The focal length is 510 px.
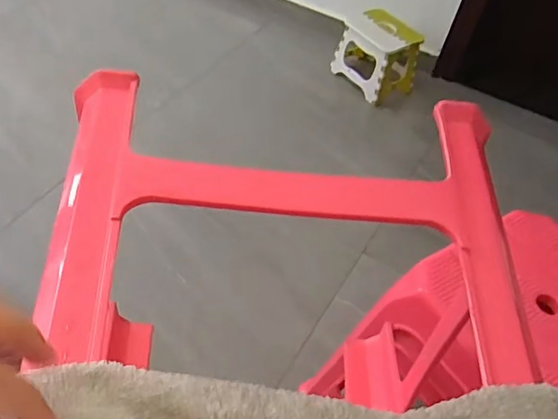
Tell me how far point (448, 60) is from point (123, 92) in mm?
1524

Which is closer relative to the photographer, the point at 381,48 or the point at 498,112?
the point at 381,48

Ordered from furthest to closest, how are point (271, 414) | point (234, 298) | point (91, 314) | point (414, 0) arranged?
1. point (414, 0)
2. point (234, 298)
3. point (91, 314)
4. point (271, 414)

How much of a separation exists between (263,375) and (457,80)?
1.21 metres

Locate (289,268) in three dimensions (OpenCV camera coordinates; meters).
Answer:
(0.026, 0.151, 1.294)

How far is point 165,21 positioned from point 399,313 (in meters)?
1.55

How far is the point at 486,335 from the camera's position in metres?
0.30

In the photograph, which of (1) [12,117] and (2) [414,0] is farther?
(2) [414,0]

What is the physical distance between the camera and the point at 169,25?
1843 millimetres

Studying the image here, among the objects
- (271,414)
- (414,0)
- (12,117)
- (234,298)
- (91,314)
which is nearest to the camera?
(271,414)

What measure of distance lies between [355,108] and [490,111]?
1.742 feet

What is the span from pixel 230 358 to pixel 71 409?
83.7cm

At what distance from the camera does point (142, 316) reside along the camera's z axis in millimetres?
1083

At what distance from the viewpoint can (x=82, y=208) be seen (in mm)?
328

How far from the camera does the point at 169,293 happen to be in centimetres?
116.3

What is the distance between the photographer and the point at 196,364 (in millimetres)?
1037

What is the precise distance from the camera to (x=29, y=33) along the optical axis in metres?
1.81

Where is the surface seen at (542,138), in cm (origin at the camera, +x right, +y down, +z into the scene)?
(83.2, -22.2, 169.6)

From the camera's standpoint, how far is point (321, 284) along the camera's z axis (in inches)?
49.68

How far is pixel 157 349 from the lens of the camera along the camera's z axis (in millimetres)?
1058

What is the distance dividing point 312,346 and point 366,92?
3.009 ft

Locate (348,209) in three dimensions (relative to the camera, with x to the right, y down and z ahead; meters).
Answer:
(0.049, 0.001, 0.369)

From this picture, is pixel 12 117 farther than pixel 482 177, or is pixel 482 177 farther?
pixel 12 117
